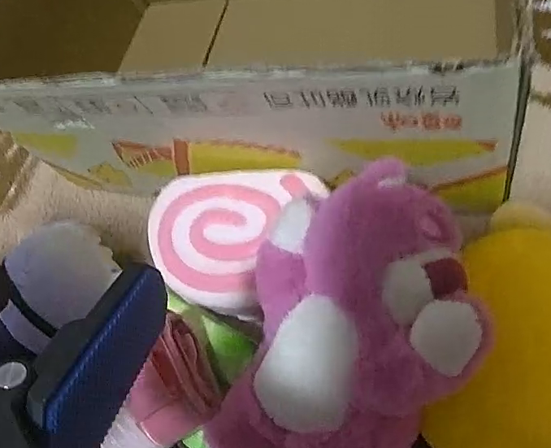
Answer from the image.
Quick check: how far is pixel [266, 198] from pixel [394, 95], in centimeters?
7.1 centimeters

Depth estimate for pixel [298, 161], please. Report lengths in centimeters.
18.3 centimeters

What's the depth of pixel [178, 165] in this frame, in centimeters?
21.1 centimeters

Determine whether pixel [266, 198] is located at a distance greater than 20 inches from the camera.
no

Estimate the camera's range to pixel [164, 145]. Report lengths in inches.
7.6 inches

